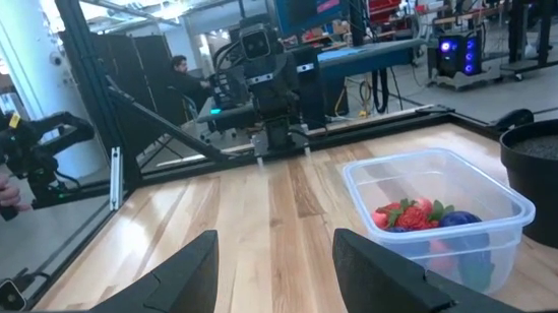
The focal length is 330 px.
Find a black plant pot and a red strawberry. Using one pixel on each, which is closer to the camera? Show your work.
Black plant pot: pixel (539, 172), depth ≈ 29.2 cm
Red strawberry: pixel (412, 220), depth ≈ 33.4 cm
Compare the depths: 29.2 < 33.4
Closer: black plant pot
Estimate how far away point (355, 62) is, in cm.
109.1
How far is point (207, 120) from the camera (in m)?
1.12
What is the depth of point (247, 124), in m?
1.09
